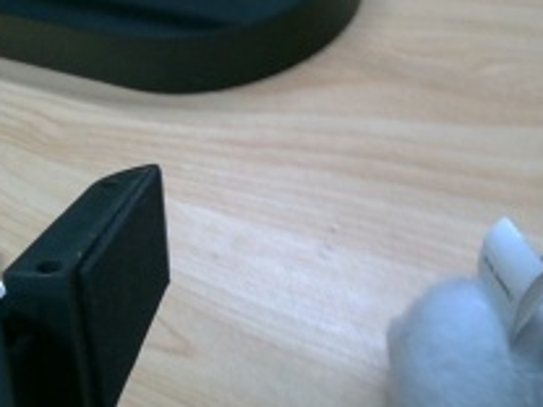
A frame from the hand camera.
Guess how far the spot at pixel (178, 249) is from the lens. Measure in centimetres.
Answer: 19.6 cm
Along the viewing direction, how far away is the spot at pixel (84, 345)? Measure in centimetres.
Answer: 7.2 cm
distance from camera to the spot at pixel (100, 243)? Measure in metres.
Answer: 0.077 m
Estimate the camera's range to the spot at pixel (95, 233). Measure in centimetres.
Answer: 7.8 cm
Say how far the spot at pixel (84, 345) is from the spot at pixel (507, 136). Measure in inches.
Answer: 7.0 in
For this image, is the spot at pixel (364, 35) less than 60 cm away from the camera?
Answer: yes
